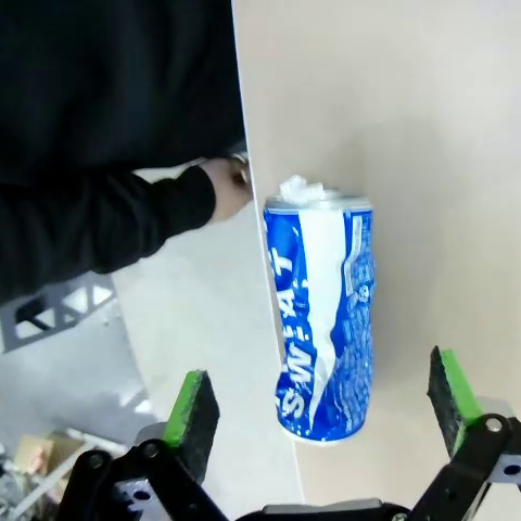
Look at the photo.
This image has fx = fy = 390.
<question>Does the blue can at x=322, y=315 fit in 2.3 centimetres of space side to side?</question>
<answer>No.</answer>
<question>Distance of the blue can at x=322, y=315 from the lens? Round it. Write numbers in words.</question>
<answer>Seventeen centimetres.</answer>
